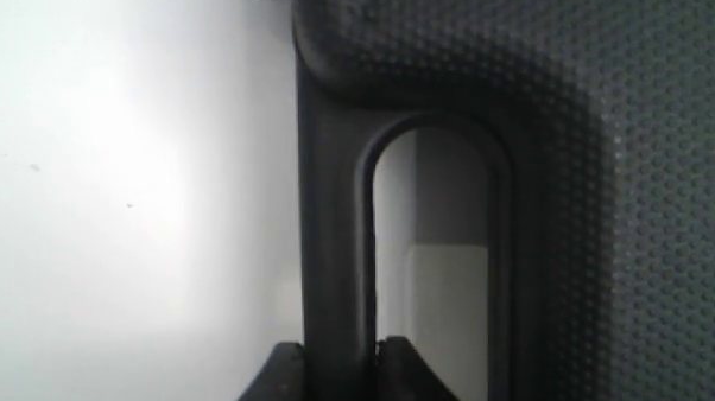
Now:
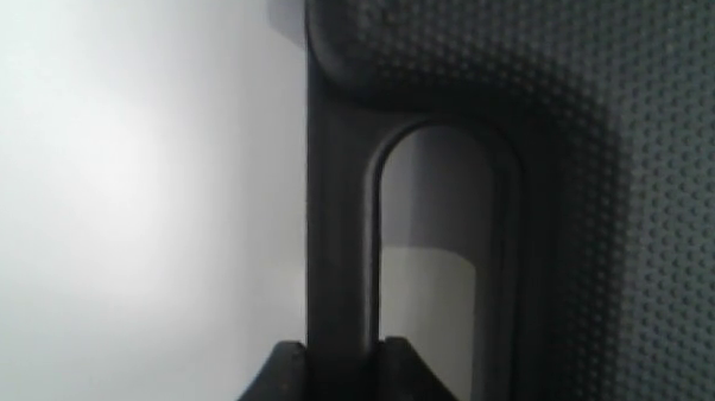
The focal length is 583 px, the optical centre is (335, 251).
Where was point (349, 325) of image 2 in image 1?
moved
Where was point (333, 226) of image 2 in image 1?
moved
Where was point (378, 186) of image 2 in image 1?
moved
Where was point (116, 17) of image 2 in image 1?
out of view
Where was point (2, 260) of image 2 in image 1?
out of view
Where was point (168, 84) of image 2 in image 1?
out of view
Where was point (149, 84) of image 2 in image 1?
out of view
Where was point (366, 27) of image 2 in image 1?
moved
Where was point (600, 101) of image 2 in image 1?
moved
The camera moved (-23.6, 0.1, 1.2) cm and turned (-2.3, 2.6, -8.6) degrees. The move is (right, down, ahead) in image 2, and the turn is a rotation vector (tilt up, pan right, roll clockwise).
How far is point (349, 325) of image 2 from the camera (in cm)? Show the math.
In image 1: it moved, so can't triangulate
Depth ~ 10.6 cm
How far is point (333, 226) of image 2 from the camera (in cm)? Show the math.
In image 1: it moved, so can't triangulate
Depth ~ 10.5 cm
